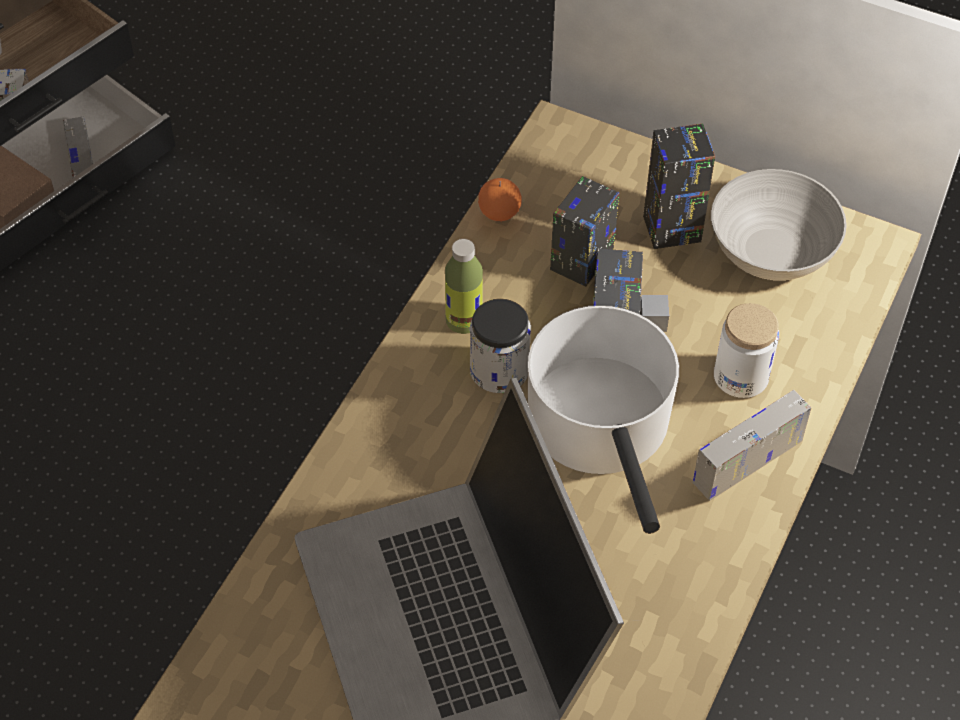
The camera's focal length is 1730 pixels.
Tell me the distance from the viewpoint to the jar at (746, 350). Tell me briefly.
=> Estimated at 7.6 ft.
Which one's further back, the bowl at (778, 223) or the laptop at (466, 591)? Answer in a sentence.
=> The bowl is more distant.
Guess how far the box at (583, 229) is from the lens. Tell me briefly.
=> Around 8.0 ft.
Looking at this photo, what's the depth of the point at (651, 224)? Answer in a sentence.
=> That's 8.4 ft.
